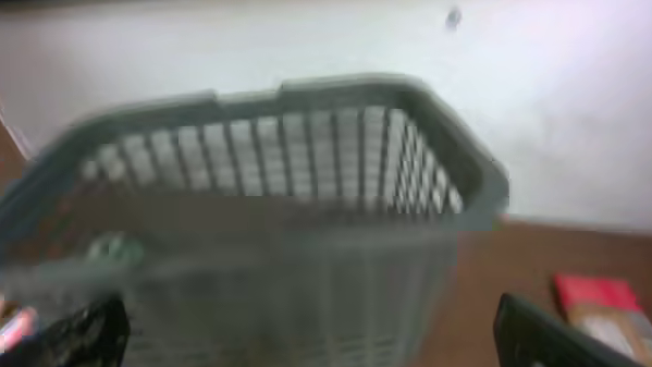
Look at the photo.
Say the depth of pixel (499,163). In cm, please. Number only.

59

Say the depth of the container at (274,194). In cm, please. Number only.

53

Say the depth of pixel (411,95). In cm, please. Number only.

42

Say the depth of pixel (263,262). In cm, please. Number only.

22

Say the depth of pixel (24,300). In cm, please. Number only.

23

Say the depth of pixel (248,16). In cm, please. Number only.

55

